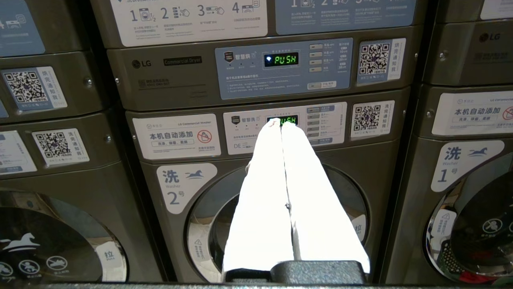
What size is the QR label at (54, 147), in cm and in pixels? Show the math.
Physical size ≈ 10.0 cm
Endpoints: (39, 149), (83, 144)
Size in pixels = √((83 - 39)² + (149 - 144)²) = 44 px
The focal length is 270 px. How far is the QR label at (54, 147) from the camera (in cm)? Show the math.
Depth = focal length × physical size / size in pixels = 270 × 10.0 / 44 = 61.4 cm
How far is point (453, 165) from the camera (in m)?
0.677
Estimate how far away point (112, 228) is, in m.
0.733
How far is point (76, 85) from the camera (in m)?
0.558
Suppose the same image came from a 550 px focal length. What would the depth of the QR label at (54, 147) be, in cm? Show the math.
Depth = focal length × physical size / size in pixels = 550 × 10.0 / 44 = 125.0 cm
